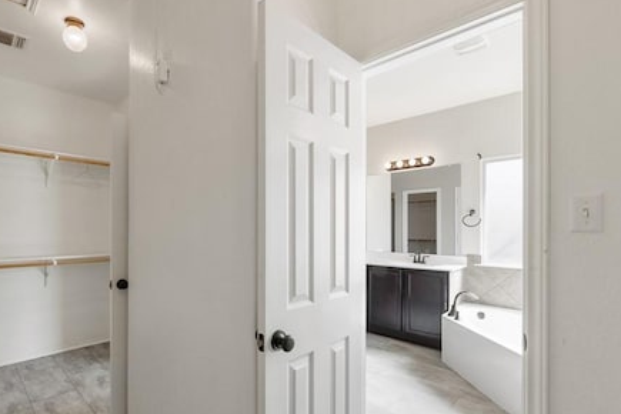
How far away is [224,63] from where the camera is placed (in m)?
1.30

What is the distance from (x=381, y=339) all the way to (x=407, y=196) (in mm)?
1883

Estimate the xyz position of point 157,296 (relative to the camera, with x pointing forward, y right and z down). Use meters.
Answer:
(1.55, -0.84, 0.49)

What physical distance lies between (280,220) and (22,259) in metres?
3.06

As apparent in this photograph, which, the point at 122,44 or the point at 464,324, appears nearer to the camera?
the point at 122,44

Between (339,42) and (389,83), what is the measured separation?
1905mm

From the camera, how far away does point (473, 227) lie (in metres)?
4.09

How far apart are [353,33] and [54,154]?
9.28 feet

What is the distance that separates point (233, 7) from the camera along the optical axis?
1284 mm

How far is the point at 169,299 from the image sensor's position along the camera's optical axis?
1476 millimetres

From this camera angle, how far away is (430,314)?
3.74 m

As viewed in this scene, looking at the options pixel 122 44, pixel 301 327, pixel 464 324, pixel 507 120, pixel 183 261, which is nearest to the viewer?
pixel 301 327

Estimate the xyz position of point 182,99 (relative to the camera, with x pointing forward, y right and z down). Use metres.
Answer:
(1.49, -0.63, -0.51)

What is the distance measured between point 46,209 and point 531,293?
384cm

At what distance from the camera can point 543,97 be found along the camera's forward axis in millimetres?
1246

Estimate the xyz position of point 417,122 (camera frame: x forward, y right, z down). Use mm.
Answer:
(4578, 1291, -1050)

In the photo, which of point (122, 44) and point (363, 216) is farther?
point (122, 44)

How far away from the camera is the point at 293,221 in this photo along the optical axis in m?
1.15

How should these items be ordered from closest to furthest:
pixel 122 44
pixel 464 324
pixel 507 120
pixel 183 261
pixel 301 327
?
pixel 301 327
pixel 183 261
pixel 122 44
pixel 464 324
pixel 507 120

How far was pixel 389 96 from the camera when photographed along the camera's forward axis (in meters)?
3.88

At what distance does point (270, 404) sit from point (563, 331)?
0.98 metres

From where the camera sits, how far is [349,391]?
4.60 feet

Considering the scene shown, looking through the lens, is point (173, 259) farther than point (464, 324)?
No
